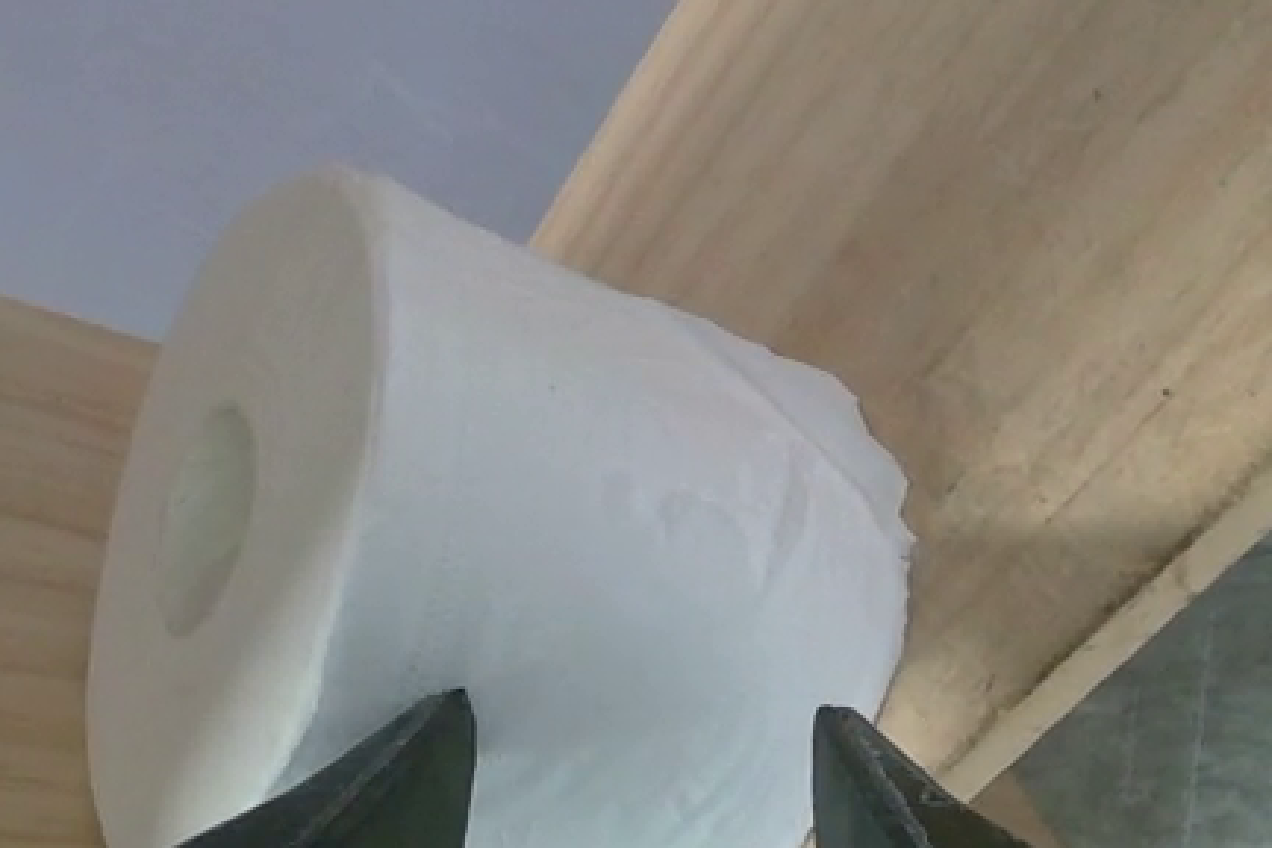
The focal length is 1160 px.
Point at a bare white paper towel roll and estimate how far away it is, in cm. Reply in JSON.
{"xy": [431, 460], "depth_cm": 14.3}
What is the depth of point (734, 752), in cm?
18.7
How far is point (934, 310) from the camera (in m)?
0.21
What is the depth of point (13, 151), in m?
0.34
